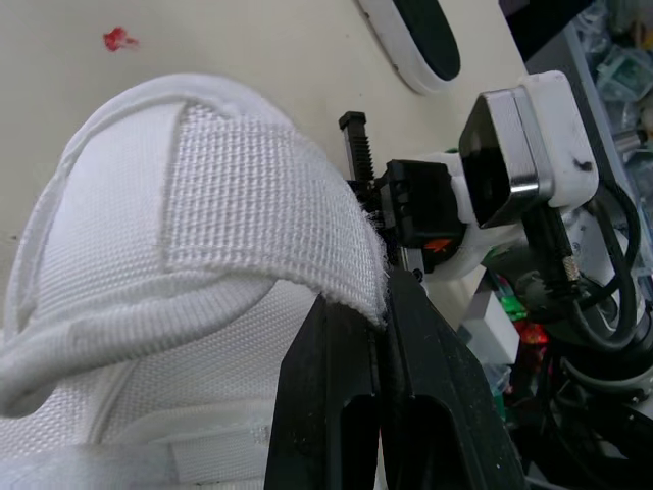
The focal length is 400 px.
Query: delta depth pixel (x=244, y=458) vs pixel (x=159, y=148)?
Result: 3.8 cm
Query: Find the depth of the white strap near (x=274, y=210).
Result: 6.4 cm
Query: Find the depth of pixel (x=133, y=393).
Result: 10.1 cm
